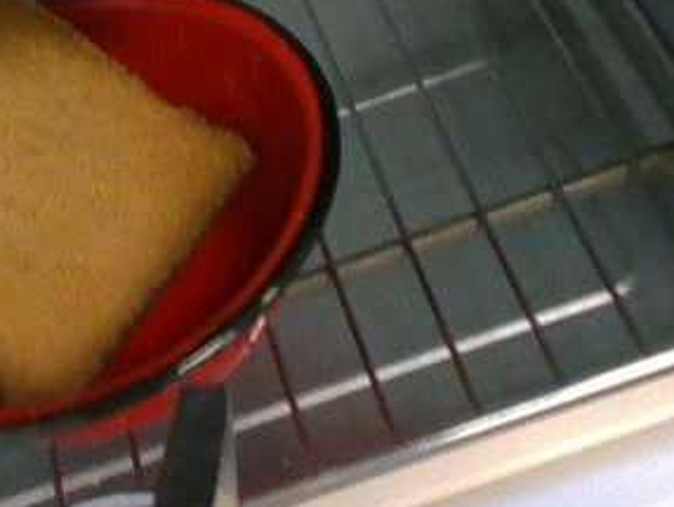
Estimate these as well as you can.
the spot at pixel (27, 203) z distance from camera (centimeters) = 39
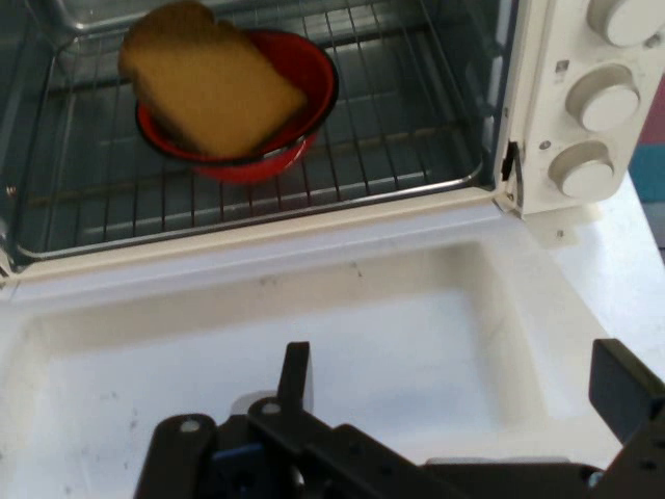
the spot at pixel (76, 92) z distance from camera (centimeters) = 64
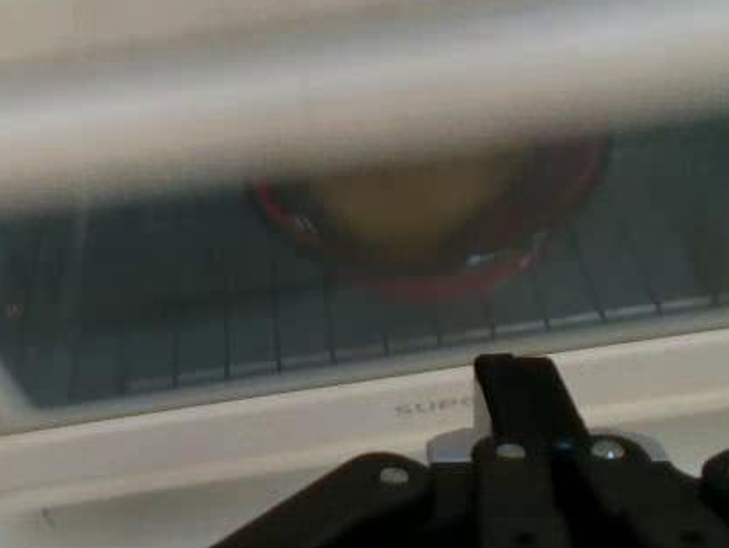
the spot at pixel (16, 491) z distance from camera (centimeters) = 44
